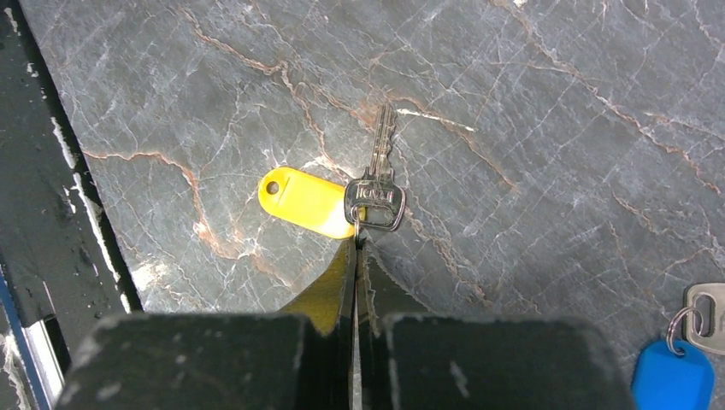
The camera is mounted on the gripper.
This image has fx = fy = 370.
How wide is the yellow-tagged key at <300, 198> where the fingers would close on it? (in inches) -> About 0.9 in
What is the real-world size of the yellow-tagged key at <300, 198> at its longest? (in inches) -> About 1.6 in
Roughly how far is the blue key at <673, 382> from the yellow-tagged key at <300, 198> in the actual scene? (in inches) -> About 6.1 in
